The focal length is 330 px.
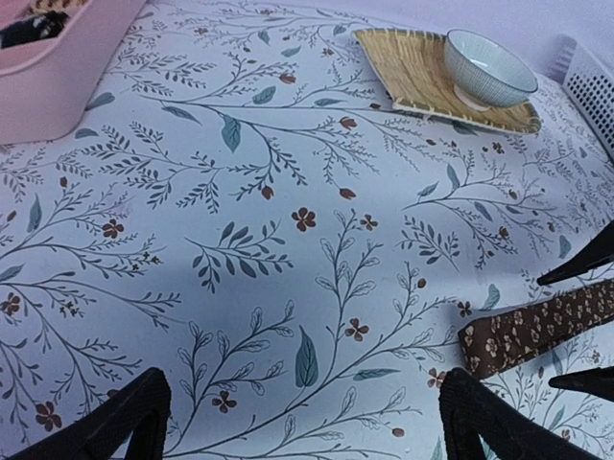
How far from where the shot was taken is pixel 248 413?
154mm

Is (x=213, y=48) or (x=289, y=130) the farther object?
(x=213, y=48)

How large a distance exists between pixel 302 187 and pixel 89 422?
0.19 metres

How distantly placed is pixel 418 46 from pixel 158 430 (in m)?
0.41

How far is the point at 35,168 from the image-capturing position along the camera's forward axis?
196mm

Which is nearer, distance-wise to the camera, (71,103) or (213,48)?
(71,103)

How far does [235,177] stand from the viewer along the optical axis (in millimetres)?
223

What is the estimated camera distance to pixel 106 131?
22.3cm

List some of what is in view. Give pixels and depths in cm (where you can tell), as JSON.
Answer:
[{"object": "bowl", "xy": [489, 69]}, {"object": "woven mat", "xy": [403, 59], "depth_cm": 30.7}]

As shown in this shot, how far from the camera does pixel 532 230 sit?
0.837 ft

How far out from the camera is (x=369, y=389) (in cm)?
17.1

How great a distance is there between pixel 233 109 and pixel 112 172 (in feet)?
0.36

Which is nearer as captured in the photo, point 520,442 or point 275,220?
point 520,442

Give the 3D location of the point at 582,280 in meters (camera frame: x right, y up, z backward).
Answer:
(0.278, -0.055, -0.241)

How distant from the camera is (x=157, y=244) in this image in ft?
0.62

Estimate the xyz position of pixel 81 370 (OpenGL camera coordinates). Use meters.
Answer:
(-0.127, -0.083, -0.145)

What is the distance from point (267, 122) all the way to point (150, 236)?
128 mm

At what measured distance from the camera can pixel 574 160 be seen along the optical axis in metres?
0.34
